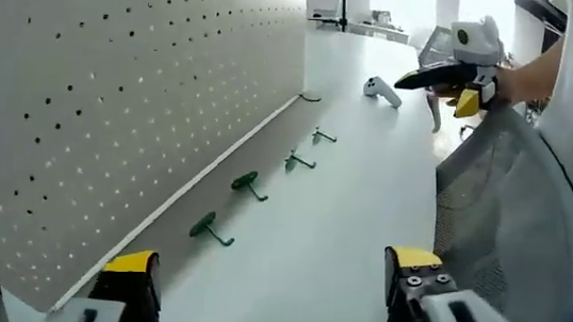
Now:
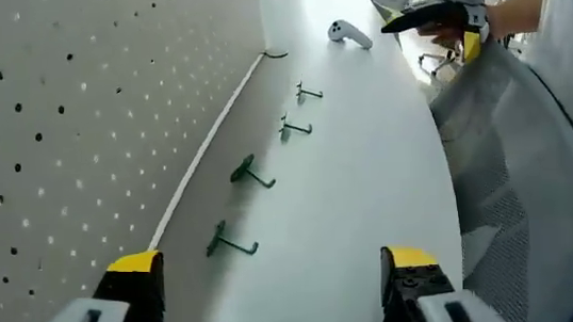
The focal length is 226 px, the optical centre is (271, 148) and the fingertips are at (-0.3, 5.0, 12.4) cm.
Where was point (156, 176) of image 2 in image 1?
[160, 174]
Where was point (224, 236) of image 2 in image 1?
[211, 226]
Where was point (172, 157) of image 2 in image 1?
[179, 164]
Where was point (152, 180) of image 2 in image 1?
[156, 177]
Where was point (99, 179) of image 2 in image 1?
[112, 160]
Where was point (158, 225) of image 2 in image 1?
[152, 212]
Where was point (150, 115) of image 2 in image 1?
[169, 126]
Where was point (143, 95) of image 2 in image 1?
[166, 109]
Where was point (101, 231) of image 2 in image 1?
[100, 198]
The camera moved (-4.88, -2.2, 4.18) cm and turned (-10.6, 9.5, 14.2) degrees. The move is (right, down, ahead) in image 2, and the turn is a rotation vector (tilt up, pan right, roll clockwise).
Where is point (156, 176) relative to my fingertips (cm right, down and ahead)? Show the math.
Match in image 1: (160, 174)
Lens distortion: too large to triangulate
Depth by eye ≈ 21.8 cm
Right of the camera ≈ -12.3 cm
Down from the camera ≈ 3.0 cm
Offset = (right, down, depth) - fingertips = (-12.3, 3.0, 21.8) - (-0.3, 5.0, 12.4) = (-12.0, -2.0, 9.4) cm
Between the fingers? no
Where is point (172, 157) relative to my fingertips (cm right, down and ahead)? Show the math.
Match in image 1: (179, 164)
Lens distortion: too large to triangulate
Depth by eye ≈ 24.3 cm
Right of the camera ≈ -11.5 cm
Down from the camera ≈ 1.0 cm
Offset = (right, down, depth) - fingertips = (-11.5, 1.0, 24.3) - (-0.3, 5.0, 12.4) = (-11.2, -4.0, 11.9) cm
Between the fingers? no
